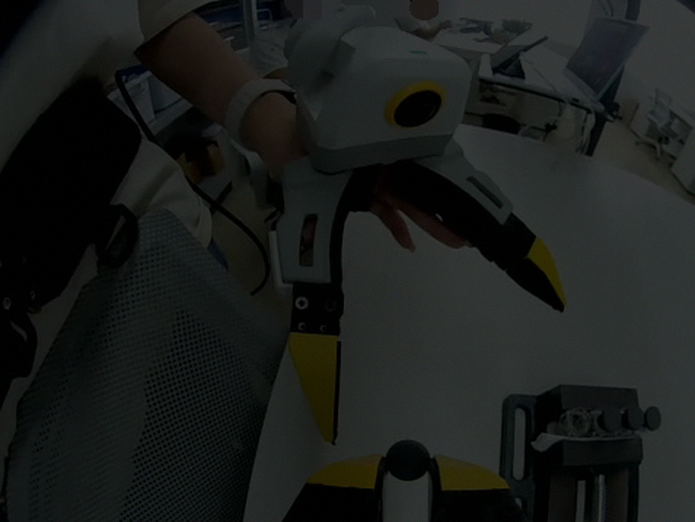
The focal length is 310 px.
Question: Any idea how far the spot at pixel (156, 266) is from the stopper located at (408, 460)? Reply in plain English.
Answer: Between the spot at pixel (156, 266) and the stopper located at (408, 460), the distance is 19.4 centimetres.

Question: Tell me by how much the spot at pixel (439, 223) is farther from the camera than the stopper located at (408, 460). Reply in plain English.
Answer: Relative to the camera, the spot at pixel (439, 223) is deeper than the stopper located at (408, 460) by 9.5 centimetres.

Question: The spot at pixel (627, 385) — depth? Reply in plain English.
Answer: Measured from the camera, the spot at pixel (627, 385) is 18.0 centimetres away.

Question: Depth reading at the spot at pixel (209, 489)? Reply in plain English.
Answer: In this image, the depth of the spot at pixel (209, 489) is roughly 18.3 centimetres.

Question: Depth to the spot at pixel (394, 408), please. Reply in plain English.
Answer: From the look of it, the spot at pixel (394, 408) is 20.7 centimetres from the camera.

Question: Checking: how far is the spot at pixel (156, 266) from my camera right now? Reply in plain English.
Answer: The distance between the camera and the spot at pixel (156, 266) comes out to 18.5 centimetres.

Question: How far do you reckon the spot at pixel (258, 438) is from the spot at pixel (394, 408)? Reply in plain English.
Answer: The distance separating the spot at pixel (258, 438) and the spot at pixel (394, 408) is roughly 13.3 centimetres.

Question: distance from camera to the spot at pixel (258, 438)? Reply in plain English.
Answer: From the lens, the spot at pixel (258, 438) is about 24.0 centimetres away.

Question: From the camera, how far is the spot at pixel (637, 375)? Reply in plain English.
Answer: The distance between the camera and the spot at pixel (637, 375) comes out to 18.4 centimetres.

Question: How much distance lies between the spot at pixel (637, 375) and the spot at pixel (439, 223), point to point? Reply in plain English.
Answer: distance from the spot at pixel (637, 375) to the spot at pixel (439, 223) is roughly 25.2 centimetres

